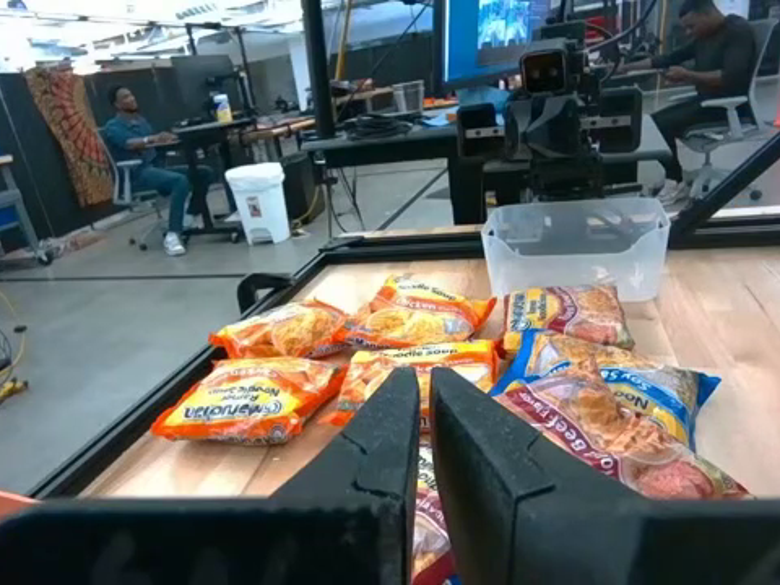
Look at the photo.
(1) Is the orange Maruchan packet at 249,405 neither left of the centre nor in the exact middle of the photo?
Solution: no
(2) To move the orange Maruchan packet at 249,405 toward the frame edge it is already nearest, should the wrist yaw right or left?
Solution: right
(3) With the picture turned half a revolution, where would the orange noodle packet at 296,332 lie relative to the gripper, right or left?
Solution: right
